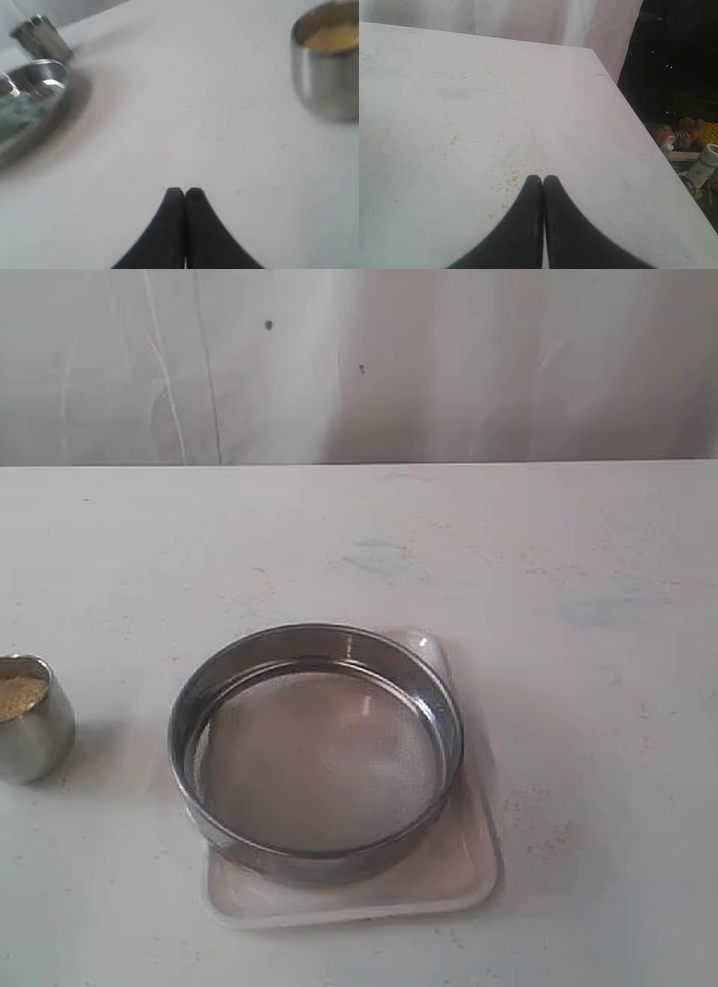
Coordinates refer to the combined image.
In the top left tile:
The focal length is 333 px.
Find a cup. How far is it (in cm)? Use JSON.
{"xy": [339, 64], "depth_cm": 24.1}
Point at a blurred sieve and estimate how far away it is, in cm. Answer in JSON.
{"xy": [12, 110], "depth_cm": 48.5}
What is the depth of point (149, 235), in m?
0.084
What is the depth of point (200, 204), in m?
0.101
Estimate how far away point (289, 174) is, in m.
0.279
